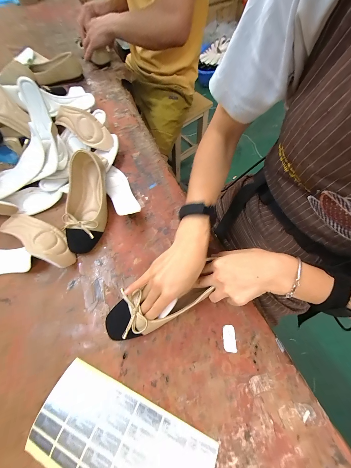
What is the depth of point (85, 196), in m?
0.370
